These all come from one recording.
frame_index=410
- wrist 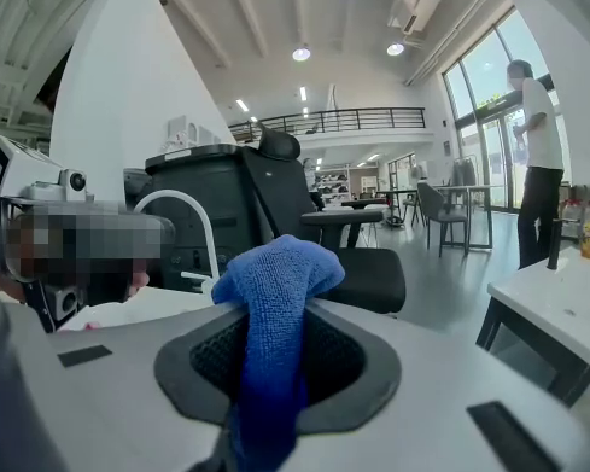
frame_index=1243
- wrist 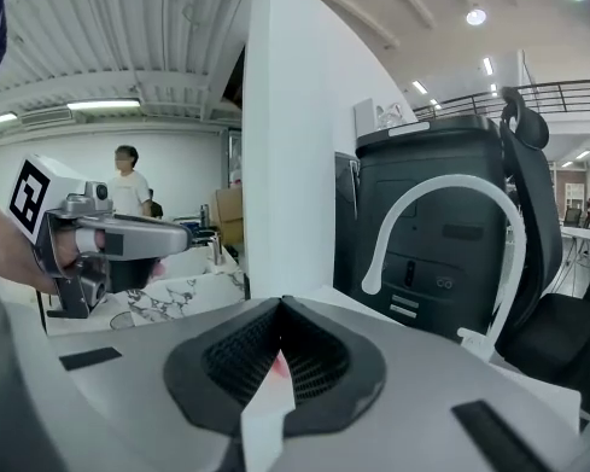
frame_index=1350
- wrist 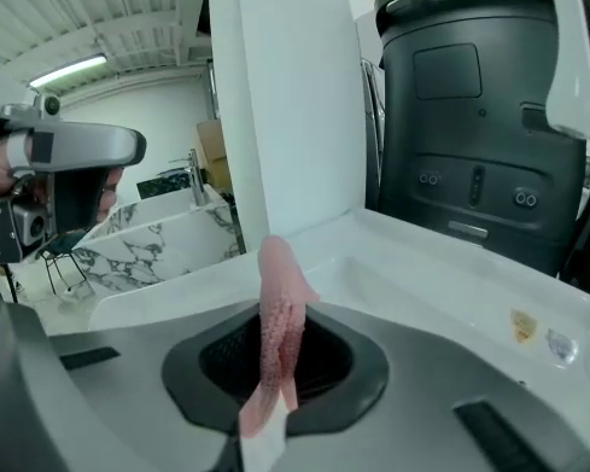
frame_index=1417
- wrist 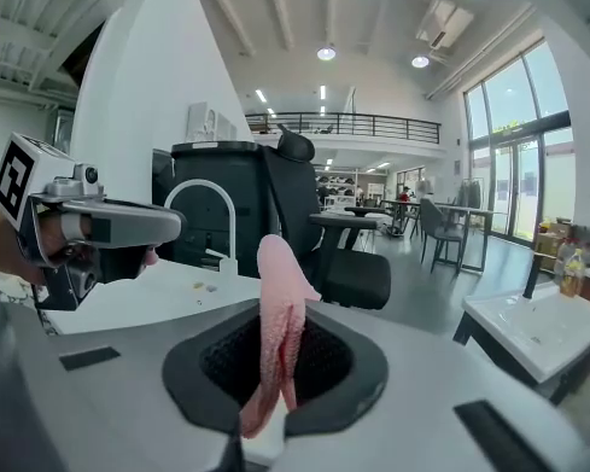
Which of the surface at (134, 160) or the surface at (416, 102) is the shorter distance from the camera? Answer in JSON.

{"answer": "surface at (134, 160)"}

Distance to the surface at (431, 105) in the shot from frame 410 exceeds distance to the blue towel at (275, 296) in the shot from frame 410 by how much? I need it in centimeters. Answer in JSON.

{"answer_cm": 410}

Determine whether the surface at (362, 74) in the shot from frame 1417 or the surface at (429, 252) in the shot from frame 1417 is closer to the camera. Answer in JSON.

{"answer": "surface at (429, 252) in the shot from frame 1417"}

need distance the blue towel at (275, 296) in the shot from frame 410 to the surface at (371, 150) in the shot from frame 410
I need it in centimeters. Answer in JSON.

{"answer_cm": 697}

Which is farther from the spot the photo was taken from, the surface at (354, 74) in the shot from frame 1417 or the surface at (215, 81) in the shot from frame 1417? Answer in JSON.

{"answer": "surface at (354, 74) in the shot from frame 1417"}

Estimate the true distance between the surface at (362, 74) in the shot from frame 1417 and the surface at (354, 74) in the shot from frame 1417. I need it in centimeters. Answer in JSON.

{"answer_cm": 29}

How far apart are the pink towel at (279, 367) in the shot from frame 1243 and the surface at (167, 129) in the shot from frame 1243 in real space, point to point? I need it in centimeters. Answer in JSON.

{"answer_cm": 418}

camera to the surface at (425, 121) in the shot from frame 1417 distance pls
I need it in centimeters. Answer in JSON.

{"answer_cm": 468}

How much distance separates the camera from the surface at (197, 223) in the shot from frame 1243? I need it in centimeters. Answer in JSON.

{"answer_cm": 147}

